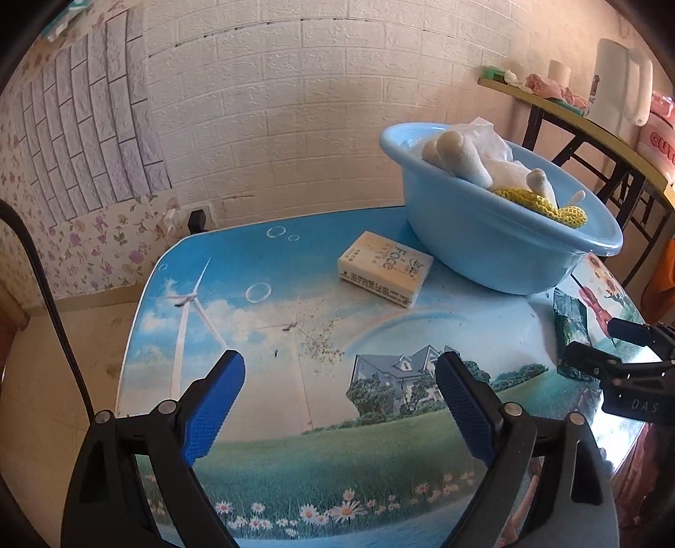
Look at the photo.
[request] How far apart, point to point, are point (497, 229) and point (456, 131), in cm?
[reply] 6.6 centimeters
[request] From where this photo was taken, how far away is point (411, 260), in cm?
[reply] 19.2 centimeters
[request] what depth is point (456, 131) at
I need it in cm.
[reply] 11.9 centimeters
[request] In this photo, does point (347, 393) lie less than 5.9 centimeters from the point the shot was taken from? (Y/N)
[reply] N
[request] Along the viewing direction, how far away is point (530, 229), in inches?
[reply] 4.3 inches
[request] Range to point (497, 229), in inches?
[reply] 5.5 inches
